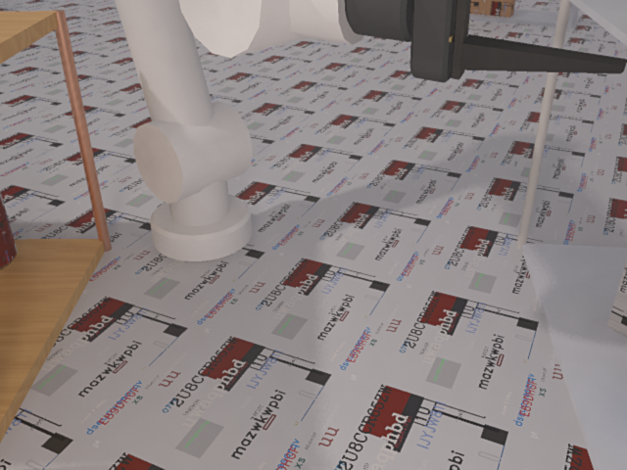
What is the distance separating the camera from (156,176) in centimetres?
67.6

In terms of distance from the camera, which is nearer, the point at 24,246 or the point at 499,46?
the point at 499,46

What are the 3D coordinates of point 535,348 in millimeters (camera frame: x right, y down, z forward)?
(202, 103, 576)

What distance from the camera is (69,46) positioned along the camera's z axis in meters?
0.611

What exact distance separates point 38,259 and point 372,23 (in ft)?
1.546

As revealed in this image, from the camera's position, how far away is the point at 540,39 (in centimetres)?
156.9

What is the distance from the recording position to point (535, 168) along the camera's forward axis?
0.671 metres

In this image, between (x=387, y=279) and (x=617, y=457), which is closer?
(x=617, y=457)

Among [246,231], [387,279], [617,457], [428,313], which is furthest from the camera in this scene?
[246,231]

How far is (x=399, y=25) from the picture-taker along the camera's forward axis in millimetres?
386

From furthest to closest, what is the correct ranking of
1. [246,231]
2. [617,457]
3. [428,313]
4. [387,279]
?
[246,231]
[387,279]
[428,313]
[617,457]

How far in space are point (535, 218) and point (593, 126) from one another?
0.366 meters

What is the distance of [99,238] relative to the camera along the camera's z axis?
718mm

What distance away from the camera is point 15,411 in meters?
0.510

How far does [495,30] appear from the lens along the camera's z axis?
1.655 meters

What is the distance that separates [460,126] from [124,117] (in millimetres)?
579

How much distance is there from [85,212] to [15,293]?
0.194 metres

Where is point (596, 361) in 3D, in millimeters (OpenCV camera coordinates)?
(245, 110, 550)

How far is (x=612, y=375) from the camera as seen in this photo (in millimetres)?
535

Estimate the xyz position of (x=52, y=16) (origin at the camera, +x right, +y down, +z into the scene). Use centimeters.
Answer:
(-24.1, -20.2, 58.5)

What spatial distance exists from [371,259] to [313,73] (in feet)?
2.386

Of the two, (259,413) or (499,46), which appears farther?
(259,413)

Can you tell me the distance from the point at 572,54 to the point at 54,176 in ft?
2.437
